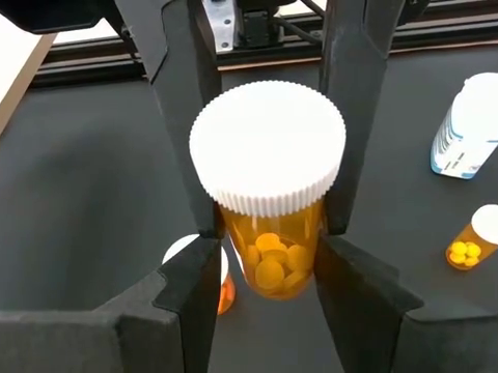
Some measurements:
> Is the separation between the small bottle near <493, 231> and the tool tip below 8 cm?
No.
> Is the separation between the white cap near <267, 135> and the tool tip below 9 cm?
Yes.
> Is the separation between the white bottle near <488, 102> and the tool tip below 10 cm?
No.
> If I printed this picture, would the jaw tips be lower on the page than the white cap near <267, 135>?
Yes.
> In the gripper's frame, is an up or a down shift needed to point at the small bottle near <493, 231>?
Down.
